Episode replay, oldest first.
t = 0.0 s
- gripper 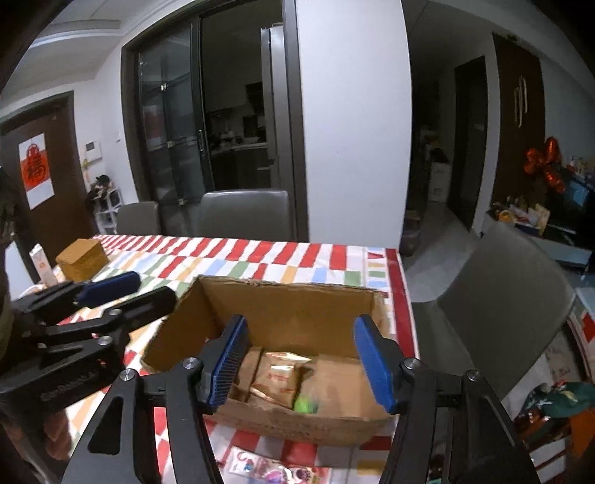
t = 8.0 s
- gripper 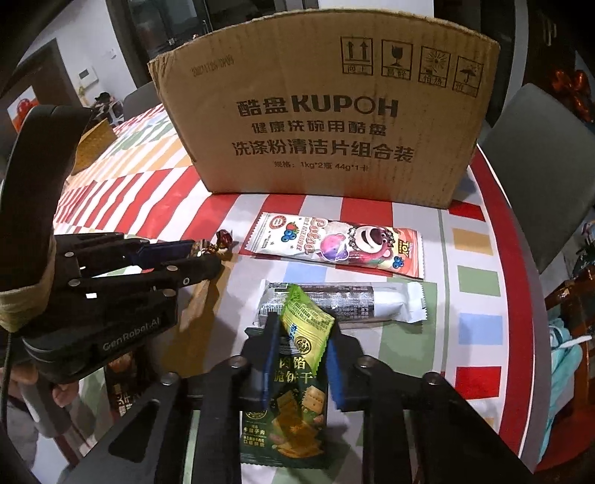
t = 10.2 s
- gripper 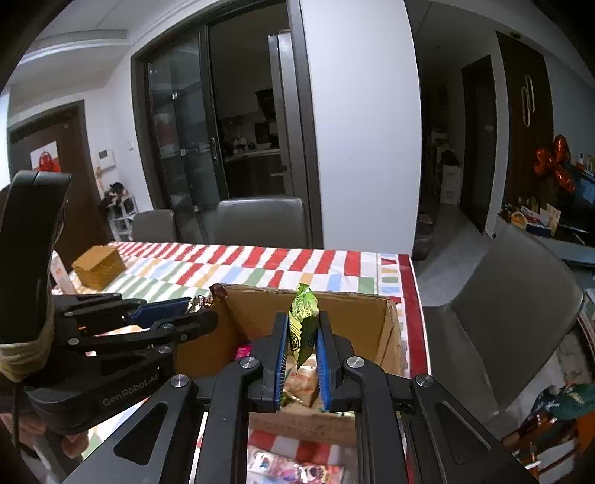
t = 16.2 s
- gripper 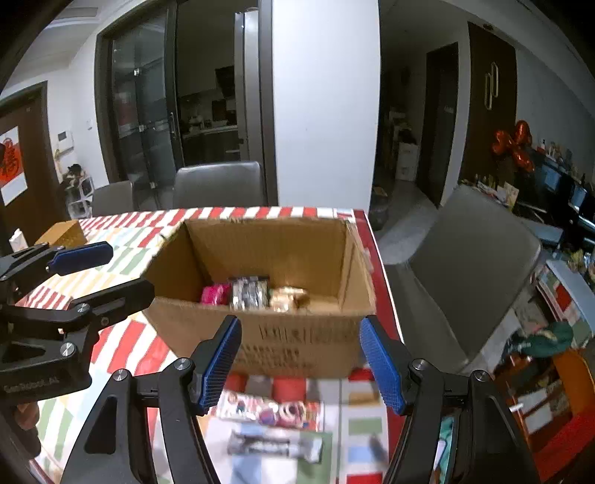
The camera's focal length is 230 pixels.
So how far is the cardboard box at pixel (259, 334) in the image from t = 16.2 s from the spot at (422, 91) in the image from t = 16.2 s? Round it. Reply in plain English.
Close to 3.7 meters.

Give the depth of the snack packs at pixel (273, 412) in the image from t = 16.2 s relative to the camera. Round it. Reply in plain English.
It's roughly 0.2 meters from the lens.

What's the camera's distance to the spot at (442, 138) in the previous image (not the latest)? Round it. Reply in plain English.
2.8 meters.

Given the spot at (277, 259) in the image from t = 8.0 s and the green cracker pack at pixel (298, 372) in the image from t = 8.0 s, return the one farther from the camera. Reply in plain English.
The spot at (277, 259) in the image from t = 8.0 s, by depth.

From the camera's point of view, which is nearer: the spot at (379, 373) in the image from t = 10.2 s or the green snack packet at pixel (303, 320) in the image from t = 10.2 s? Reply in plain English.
The spot at (379, 373) in the image from t = 10.2 s is the nearer one.

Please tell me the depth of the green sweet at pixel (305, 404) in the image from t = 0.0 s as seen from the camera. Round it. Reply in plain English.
Approximately 0.3 meters.

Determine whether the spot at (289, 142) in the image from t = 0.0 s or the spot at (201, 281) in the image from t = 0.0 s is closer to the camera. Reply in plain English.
The spot at (201, 281) in the image from t = 0.0 s sits closer.

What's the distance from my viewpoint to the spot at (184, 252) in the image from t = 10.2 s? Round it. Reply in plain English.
It's about 0.7 meters away.

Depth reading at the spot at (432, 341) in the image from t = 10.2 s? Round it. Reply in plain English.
0.6 meters.

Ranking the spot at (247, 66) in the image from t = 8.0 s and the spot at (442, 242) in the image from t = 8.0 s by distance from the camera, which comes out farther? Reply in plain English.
Looks like the spot at (442, 242) in the image from t = 8.0 s.

